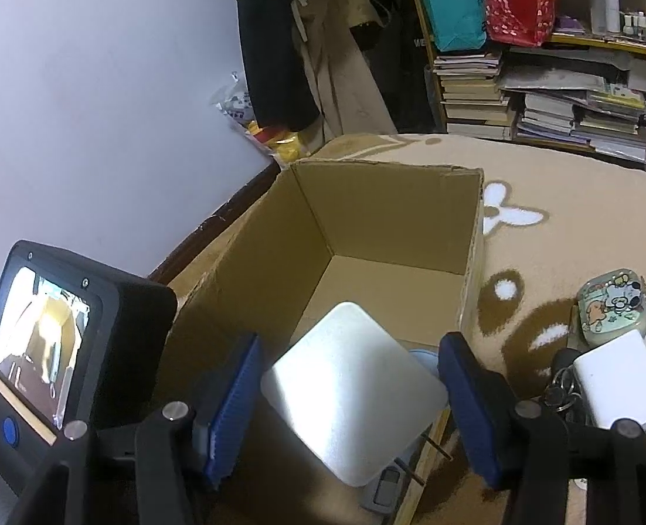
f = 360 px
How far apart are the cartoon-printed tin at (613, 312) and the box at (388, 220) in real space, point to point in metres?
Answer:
0.18
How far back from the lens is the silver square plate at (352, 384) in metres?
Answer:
0.11
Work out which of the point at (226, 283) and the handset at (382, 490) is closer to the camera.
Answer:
handset at (382, 490)
